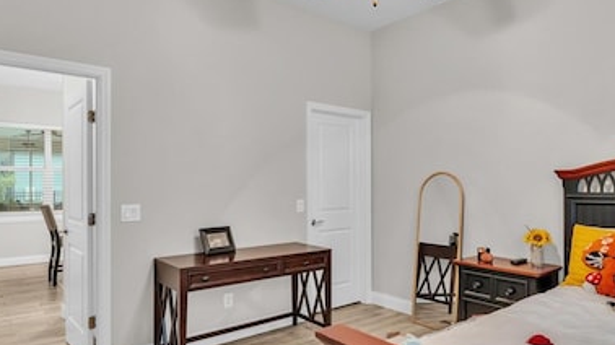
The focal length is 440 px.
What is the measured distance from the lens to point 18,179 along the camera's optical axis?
26.8 feet

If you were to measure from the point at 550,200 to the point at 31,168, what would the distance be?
8163 millimetres

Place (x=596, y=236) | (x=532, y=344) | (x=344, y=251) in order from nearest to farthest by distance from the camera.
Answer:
(x=532, y=344)
(x=596, y=236)
(x=344, y=251)

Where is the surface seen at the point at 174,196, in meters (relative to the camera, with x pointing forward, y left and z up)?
(3.64, 0.99, -0.19)

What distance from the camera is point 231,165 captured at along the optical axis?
12.9 ft

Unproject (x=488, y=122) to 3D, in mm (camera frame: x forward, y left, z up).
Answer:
(3586, -1562, 426)

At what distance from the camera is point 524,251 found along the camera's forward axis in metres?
3.25

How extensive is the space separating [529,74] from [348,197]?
7.29 ft

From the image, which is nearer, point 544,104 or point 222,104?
point 544,104

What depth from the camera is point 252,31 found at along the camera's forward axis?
13.4 feet

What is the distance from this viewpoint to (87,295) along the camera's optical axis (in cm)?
346

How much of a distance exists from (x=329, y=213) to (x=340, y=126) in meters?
0.95

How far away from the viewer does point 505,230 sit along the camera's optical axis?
3.42 meters

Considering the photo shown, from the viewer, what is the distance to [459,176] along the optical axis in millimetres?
3844

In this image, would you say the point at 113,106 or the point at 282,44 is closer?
the point at 113,106

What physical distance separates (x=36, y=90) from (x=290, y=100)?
580 cm

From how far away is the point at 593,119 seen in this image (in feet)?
9.37

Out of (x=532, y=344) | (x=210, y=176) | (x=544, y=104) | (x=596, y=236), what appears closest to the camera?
(x=532, y=344)

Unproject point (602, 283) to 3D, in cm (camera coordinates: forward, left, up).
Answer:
(217, -163, -62)

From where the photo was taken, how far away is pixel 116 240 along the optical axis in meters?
3.39

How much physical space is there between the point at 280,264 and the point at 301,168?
1.08 metres

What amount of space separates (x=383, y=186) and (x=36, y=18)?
10.2ft

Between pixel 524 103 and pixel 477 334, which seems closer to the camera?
pixel 477 334
